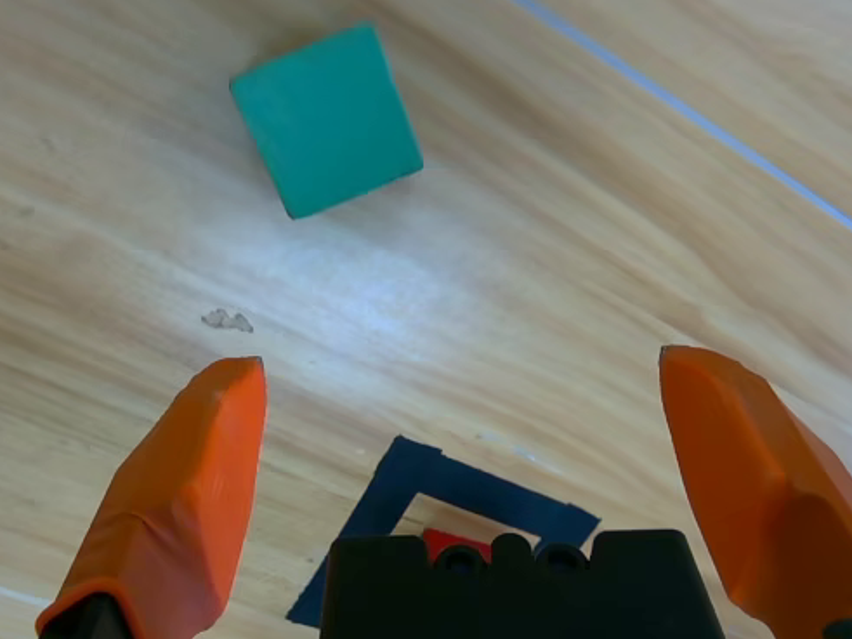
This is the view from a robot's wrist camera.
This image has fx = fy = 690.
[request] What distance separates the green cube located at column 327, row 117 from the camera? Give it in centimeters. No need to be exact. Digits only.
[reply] 18
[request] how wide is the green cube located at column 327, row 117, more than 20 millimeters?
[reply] Yes.
